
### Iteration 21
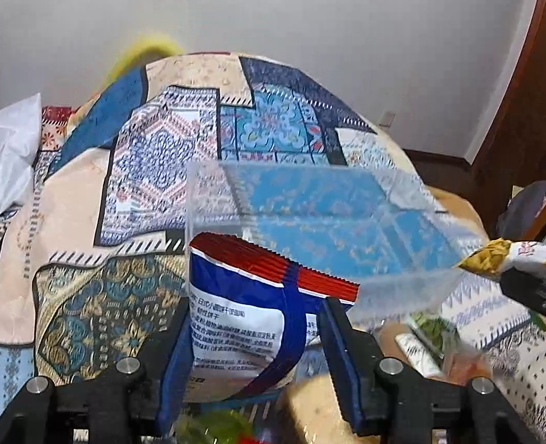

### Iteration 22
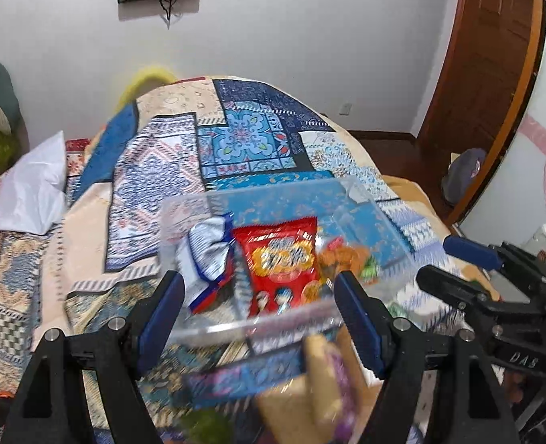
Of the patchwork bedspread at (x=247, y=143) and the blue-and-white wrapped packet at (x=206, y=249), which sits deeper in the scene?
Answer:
The patchwork bedspread is more distant.
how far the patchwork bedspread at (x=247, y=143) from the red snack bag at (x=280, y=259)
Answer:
Around 12 in.
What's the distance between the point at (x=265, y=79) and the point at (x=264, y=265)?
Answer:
Looks like 52 in.
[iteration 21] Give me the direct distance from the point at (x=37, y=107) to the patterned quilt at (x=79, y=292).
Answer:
The distance is about 27 in.
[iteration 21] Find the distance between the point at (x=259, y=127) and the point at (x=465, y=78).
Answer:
My estimate is 68 in.
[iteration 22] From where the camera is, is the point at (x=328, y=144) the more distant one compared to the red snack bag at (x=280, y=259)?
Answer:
Yes.
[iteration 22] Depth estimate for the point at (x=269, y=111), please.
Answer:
Depth: 21 in.
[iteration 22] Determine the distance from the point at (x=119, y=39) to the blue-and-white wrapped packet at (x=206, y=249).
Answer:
Best guess: 49 in.
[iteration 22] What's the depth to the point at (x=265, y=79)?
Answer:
Its depth is about 49 in.
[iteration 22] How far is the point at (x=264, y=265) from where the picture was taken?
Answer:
About 10 in.
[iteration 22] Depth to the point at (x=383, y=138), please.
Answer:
The point at (x=383, y=138) sits about 74 in away.
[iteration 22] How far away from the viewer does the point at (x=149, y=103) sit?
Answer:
Close to 18 in.
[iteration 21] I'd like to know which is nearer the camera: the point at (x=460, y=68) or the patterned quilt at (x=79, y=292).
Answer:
Looks like the patterned quilt at (x=79, y=292).
